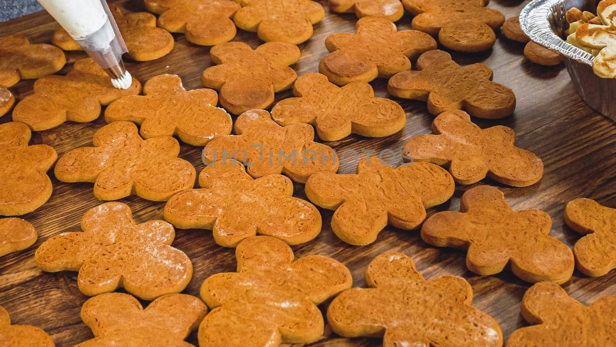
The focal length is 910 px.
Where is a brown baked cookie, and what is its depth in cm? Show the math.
Pixel: (118, 254)
Edges: (43, 243), (191, 267)
Apparent size = √((191 - 43)² + (267 - 243)²) = 150 px
Real size ≈ 8.8 cm
Depth = focal length × real size / apparent size = 910 × 8.8 / 150 = 53.4 cm
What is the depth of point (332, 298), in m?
0.51
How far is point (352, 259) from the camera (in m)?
0.53
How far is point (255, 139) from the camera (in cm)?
60.1
